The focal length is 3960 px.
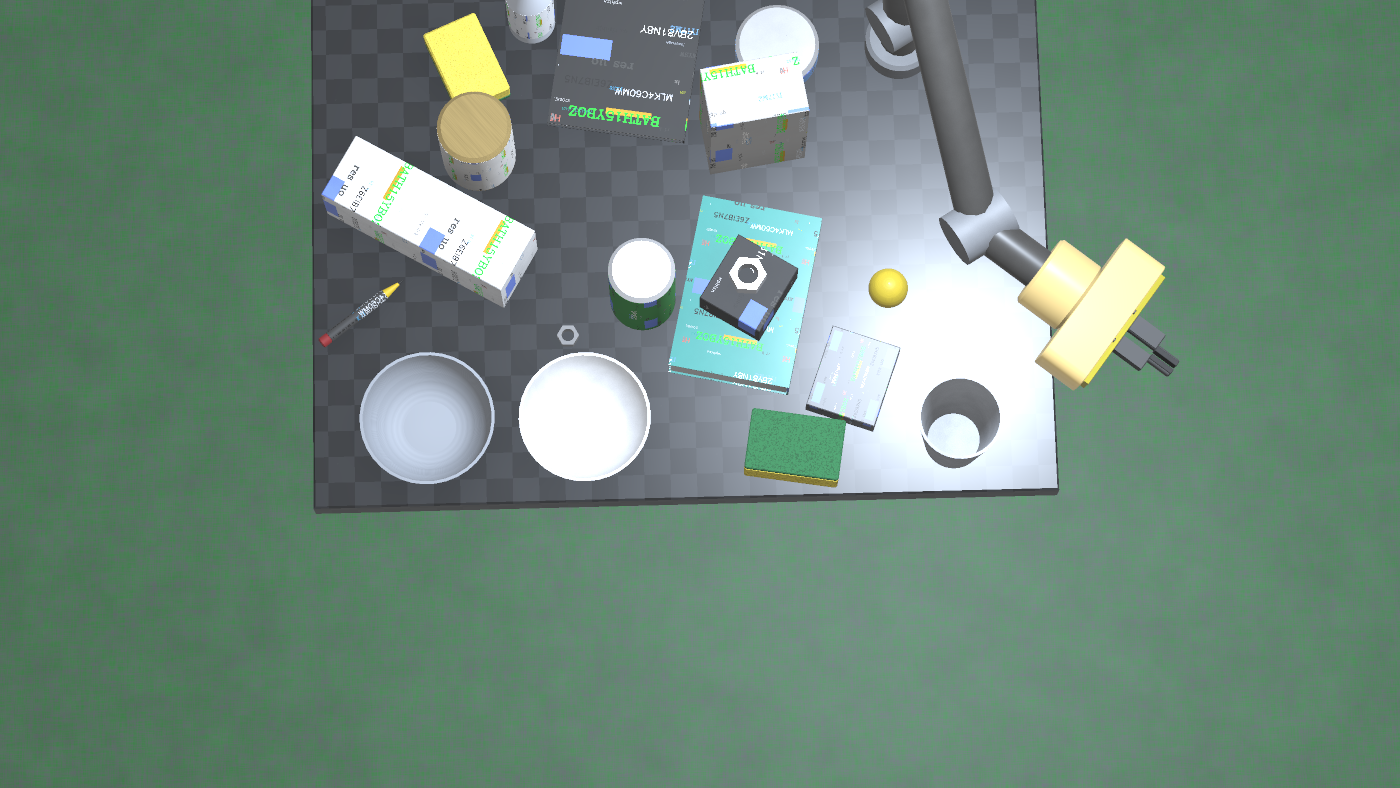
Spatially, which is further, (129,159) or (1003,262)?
(129,159)

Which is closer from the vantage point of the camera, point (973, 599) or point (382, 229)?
point (382, 229)

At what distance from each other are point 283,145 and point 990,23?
3.476 feet

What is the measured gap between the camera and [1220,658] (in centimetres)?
462.1

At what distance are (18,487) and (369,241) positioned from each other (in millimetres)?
846

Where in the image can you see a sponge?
[794,447]

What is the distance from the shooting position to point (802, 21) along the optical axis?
13.200 feet

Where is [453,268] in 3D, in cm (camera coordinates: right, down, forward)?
(-24.5, -12.5, 394.1)

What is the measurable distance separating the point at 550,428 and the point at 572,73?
369 mm

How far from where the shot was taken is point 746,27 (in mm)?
4022

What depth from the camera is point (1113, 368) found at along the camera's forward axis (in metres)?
4.697

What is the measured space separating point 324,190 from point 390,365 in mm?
187

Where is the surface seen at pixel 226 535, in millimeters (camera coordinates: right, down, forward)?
(-555, 166, 4649)

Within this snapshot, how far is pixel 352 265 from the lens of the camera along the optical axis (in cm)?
400.2

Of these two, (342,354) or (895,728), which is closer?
(342,354)

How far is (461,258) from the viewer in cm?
392.7

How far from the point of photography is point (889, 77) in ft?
13.261

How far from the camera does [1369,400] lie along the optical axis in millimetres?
4690
